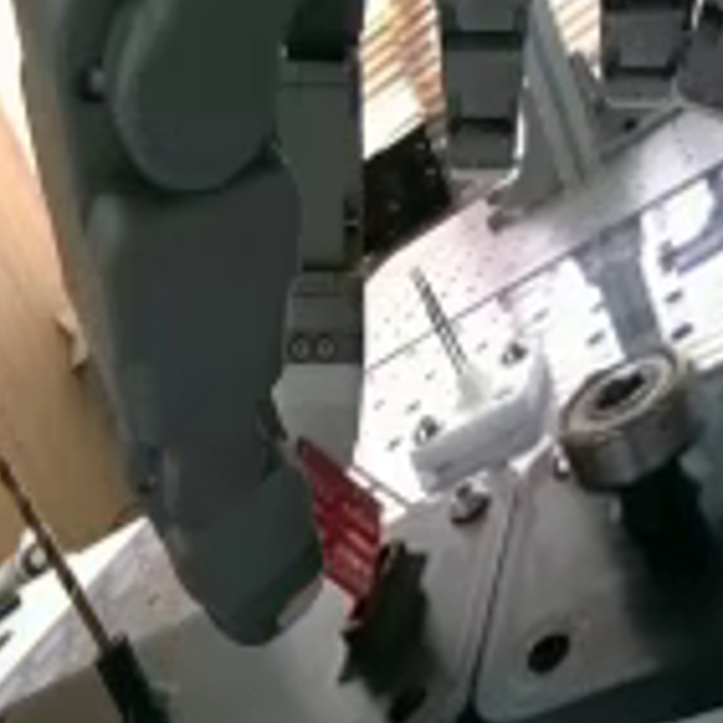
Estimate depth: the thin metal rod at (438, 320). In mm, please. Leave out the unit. 226
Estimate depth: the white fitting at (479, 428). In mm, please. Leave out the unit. 202
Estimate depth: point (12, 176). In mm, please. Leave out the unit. 3428
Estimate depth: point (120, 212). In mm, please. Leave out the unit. 70
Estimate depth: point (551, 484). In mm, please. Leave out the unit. 146
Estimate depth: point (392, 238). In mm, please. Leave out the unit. 2682
